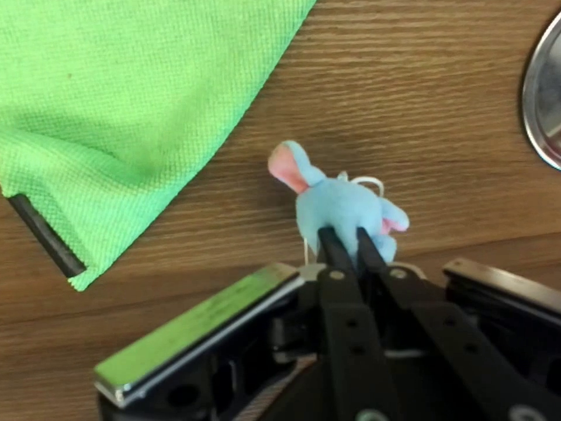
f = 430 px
depth at the surface at (199, 194): 9 in
the surface at (164, 196) z distance from camera: 8 in
the surface at (93, 354) to the surface at (147, 160) dist: 5 in
the surface at (147, 160) distance from viewpoint: 8 in
depth at the surface at (93, 354): 10 in
the surface at (108, 41) depth estimate: 7 in
the surface at (106, 340) z-depth: 10 in
range the surface at (108, 41) to the surface at (46, 249): 4 in
